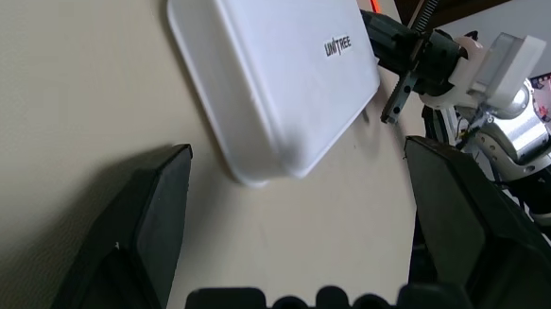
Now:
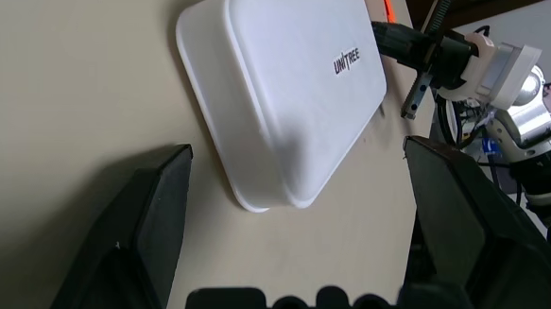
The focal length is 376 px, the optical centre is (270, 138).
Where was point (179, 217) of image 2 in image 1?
on the gripper
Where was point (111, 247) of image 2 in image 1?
on the gripper
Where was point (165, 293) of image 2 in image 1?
on the gripper
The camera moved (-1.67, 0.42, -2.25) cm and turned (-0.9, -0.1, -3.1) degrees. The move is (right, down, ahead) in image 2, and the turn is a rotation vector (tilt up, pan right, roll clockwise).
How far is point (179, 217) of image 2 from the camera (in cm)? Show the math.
Match in image 1: it moves with the camera, so can't triangulate
Depth by eye ≈ 11.0 cm
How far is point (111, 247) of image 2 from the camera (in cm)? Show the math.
Match in image 1: it moves with the camera, so can't triangulate
Depth by eye ≈ 7.5 cm
